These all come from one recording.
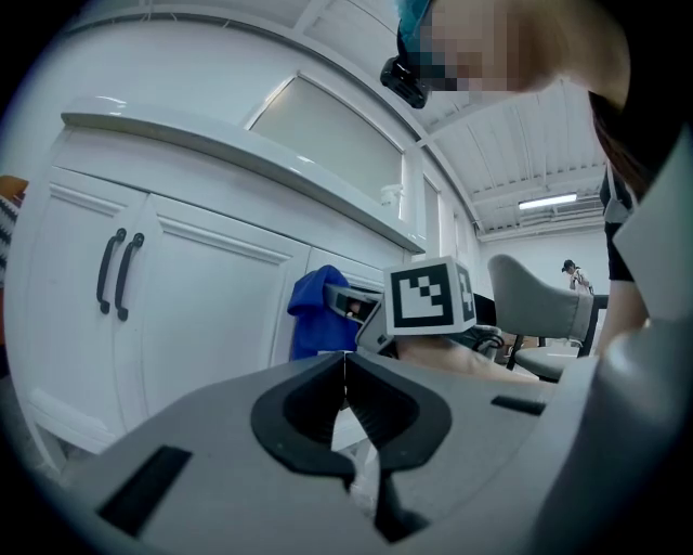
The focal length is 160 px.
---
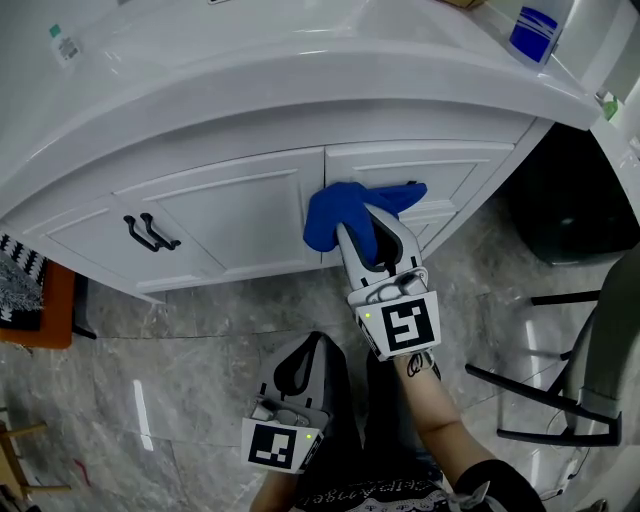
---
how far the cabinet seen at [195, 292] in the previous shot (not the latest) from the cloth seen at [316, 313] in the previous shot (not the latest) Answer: 17.9 centimetres
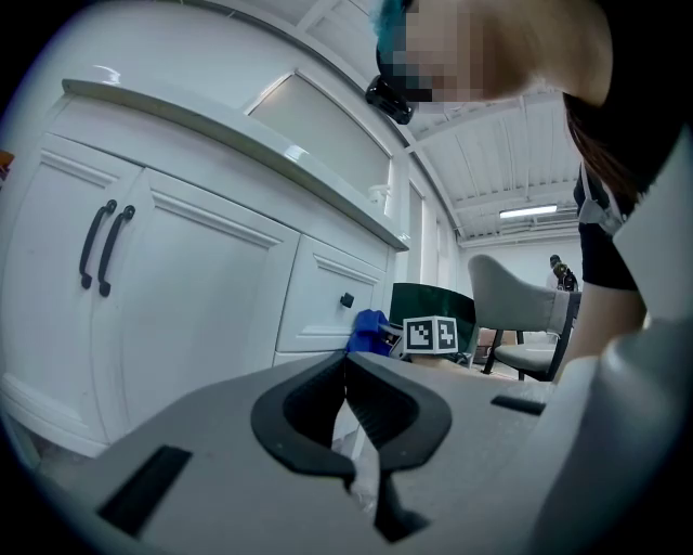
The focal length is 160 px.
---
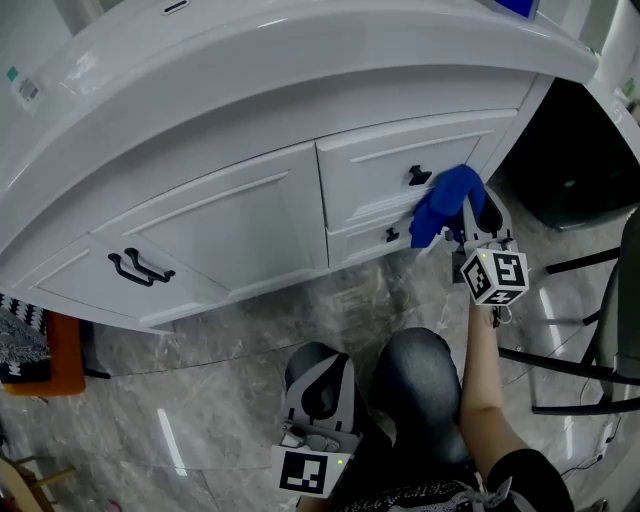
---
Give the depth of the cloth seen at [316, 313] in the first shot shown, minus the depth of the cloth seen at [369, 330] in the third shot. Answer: -13.0 centimetres
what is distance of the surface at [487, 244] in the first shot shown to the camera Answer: 293.4 centimetres
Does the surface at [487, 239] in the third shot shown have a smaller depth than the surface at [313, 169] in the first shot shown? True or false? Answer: False
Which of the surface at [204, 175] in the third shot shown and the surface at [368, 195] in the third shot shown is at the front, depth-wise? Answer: The surface at [204, 175] in the third shot shown
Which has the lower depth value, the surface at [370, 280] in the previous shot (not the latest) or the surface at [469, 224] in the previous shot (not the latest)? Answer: The surface at [370, 280] in the previous shot (not the latest)
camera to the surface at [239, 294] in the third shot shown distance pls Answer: 22.4 centimetres
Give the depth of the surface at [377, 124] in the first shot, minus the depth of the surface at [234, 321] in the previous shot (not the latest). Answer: 120.5 centimetres
